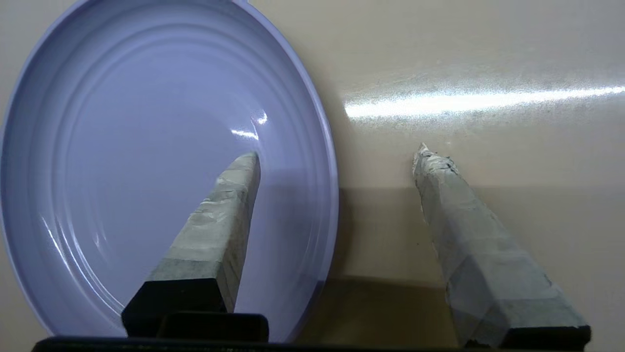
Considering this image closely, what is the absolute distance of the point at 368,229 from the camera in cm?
14.3

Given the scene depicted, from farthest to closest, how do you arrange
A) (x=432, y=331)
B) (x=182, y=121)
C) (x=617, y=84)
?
(x=182, y=121) > (x=432, y=331) > (x=617, y=84)

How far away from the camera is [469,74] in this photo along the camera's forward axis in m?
0.127

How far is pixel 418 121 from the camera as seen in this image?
134 millimetres

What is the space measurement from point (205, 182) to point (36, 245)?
11.7 cm

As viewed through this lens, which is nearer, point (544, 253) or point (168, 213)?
point (544, 253)

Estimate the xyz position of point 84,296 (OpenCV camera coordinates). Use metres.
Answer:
(-0.132, 0.069, 0.182)

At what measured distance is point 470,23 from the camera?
0.126 m

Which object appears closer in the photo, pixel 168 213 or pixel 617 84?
pixel 617 84

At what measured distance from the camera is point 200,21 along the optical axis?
15.8 cm

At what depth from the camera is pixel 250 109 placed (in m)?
0.158

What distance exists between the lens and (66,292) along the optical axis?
0.590 ft

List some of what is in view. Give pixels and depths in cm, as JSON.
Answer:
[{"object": "dish", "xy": [146, 170], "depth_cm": 17.6}]

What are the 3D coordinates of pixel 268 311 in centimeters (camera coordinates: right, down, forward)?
(-2.1, 6.5, 15.1)

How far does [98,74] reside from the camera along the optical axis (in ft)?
0.589

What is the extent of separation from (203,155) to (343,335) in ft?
0.364

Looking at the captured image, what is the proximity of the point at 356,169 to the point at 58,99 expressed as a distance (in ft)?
0.587

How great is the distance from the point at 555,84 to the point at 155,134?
18.8cm
